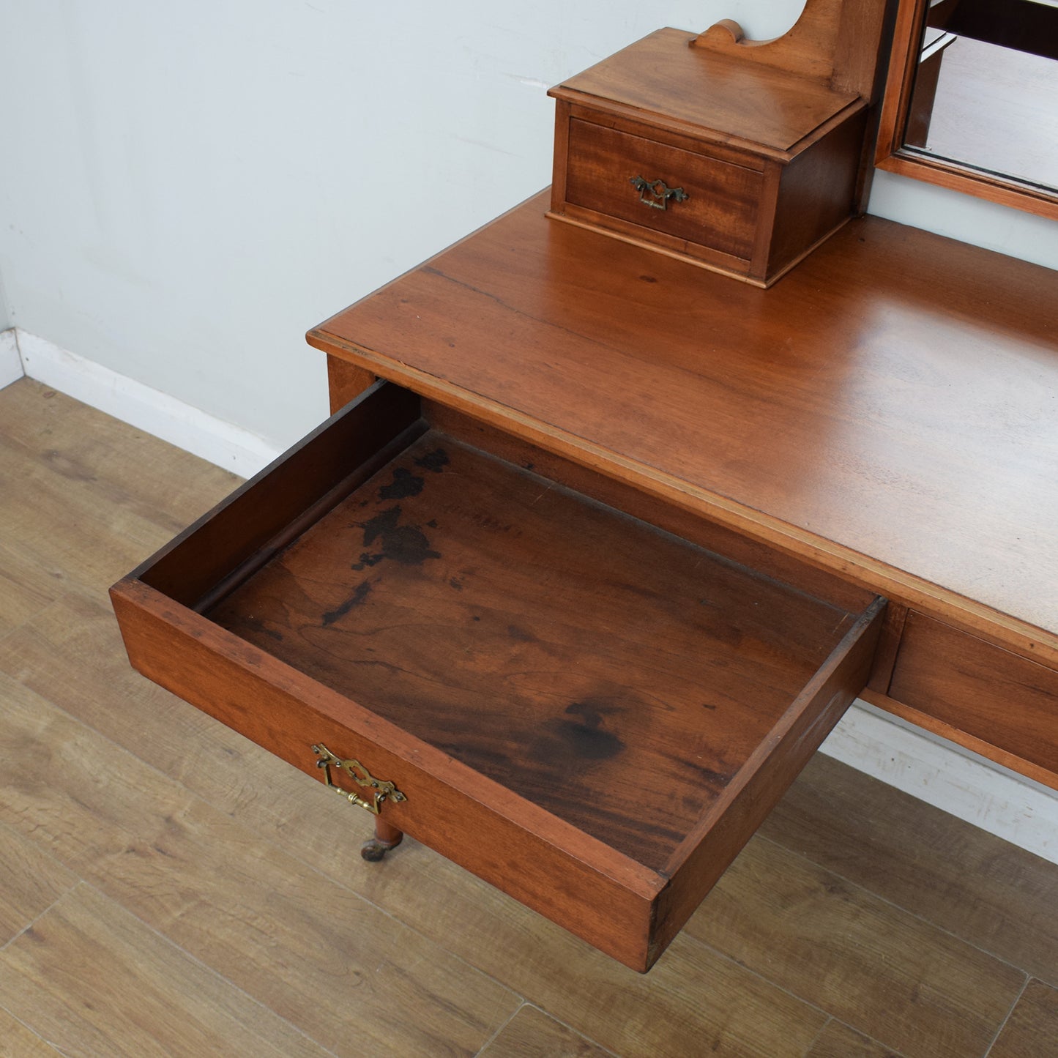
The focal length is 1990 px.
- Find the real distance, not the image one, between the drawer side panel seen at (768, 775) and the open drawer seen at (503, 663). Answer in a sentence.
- In the real scene, the drawer side panel seen at (768, 775) and the open drawer seen at (503, 663) are separated by 0.26 m, point to point.
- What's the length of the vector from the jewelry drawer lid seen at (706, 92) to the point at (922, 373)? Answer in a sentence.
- The distance of the jewelry drawer lid seen at (706, 92) from the point at (922, 373) is about 0.31 m.
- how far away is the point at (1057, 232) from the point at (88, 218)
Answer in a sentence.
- The distance from the point at (88, 218) to the point at (1057, 232) is 1.28 m.
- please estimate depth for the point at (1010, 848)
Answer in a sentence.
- The point at (1010, 848) has a depth from the camera of 2.07 m.
